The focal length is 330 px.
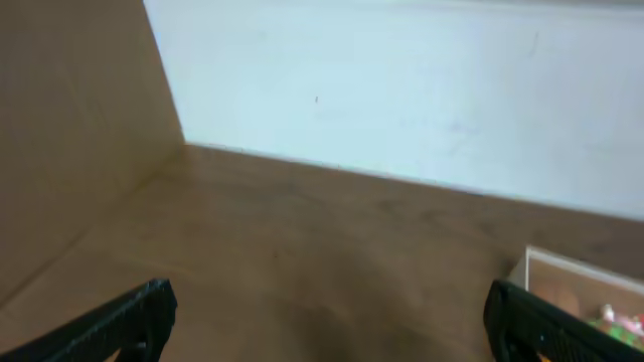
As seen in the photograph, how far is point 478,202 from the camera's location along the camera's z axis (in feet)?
2.20

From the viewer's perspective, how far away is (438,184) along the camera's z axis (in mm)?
713

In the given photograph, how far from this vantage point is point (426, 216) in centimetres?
63.9

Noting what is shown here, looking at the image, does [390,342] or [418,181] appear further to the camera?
[418,181]

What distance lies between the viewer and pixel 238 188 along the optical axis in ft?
2.29

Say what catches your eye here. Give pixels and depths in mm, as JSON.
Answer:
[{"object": "white wall", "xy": [404, 91], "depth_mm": 610}]

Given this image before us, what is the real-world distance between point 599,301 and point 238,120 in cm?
72.1

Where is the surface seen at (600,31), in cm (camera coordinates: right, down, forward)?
(40.7, -22.1, 47.7)

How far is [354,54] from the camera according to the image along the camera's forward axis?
1.950 ft

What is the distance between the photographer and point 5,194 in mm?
466

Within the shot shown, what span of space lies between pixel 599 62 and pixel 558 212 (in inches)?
11.49

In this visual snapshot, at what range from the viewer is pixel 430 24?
20.92 inches

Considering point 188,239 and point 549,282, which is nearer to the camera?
point 549,282

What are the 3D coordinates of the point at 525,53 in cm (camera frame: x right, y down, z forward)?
(32.4, -20.5, 51.9)

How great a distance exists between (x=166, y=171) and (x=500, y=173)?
722 mm

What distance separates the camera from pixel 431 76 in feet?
1.91

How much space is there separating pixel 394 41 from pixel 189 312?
547mm

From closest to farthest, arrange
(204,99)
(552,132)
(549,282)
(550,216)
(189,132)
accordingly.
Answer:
(549,282) < (552,132) < (550,216) < (204,99) < (189,132)
